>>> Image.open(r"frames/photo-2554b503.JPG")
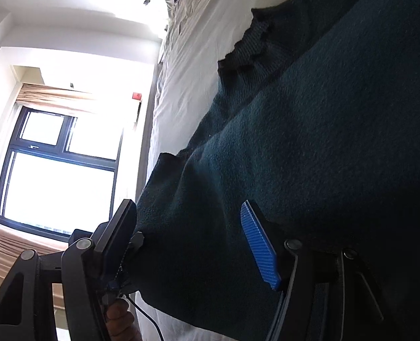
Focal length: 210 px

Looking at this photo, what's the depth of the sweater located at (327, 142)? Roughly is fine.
about 0.1 metres
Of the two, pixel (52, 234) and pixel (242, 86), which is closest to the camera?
pixel (242, 86)
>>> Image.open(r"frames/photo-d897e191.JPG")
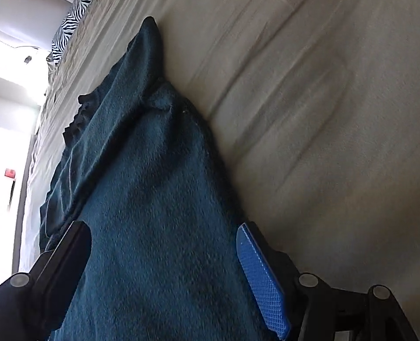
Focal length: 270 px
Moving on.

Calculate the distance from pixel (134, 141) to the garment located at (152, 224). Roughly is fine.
about 0.1 metres
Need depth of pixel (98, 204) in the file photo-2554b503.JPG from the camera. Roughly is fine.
about 2.1 metres
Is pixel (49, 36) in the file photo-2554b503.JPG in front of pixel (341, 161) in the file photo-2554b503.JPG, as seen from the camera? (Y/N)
N
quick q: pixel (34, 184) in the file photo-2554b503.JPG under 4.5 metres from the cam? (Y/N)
Y
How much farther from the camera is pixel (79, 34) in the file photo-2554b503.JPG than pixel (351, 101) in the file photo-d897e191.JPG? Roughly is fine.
1.3 metres
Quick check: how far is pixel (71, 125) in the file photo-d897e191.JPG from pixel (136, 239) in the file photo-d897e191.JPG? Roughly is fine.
about 0.3 metres
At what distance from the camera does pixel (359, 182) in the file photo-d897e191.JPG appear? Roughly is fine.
about 0.1 metres
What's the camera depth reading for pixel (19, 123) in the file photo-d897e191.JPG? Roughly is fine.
about 1.8 metres
